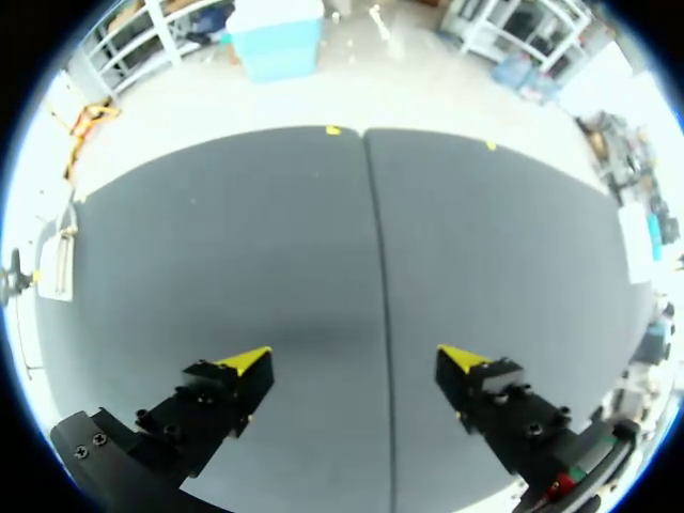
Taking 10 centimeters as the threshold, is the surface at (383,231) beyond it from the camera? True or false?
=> True.
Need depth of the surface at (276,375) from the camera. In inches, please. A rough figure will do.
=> 9 inches.
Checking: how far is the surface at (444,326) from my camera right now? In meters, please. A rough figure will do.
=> 0.25 meters.
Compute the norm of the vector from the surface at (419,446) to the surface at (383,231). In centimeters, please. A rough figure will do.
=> 28 centimeters.
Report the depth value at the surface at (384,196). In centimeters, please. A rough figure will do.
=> 26 centimeters.
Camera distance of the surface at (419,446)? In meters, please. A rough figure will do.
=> 0.22 meters.
